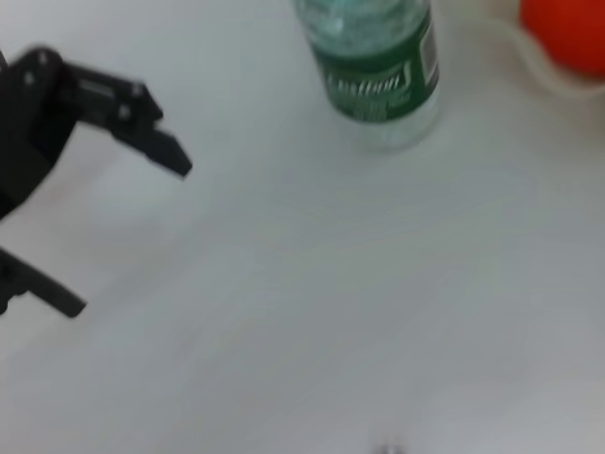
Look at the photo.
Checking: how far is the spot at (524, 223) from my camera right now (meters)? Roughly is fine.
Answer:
About 0.37 m.
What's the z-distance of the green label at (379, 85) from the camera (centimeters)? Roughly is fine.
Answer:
About 36 cm.
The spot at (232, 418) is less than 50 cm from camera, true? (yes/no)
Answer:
Yes.
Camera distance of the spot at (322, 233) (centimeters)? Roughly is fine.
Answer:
About 40 cm.
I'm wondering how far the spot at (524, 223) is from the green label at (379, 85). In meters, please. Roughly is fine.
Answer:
About 0.10 m.
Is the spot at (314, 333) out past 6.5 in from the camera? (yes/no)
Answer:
Yes.
